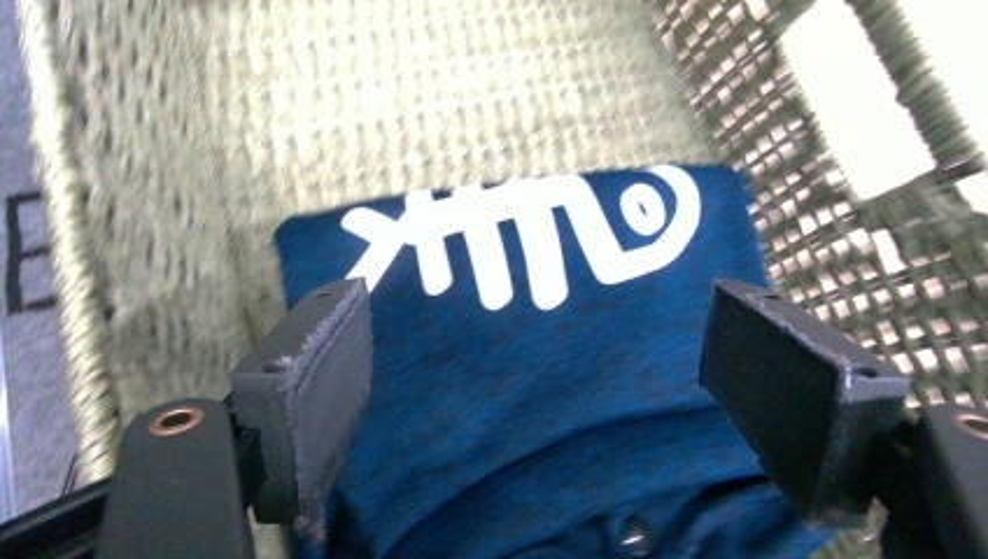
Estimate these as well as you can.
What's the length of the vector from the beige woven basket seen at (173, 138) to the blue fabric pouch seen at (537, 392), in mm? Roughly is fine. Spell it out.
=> One hundred sixty-five millimetres
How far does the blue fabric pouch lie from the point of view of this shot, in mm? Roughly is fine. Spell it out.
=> One hundred ninety-three millimetres
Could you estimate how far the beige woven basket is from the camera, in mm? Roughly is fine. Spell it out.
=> One hundred eighty-six millimetres
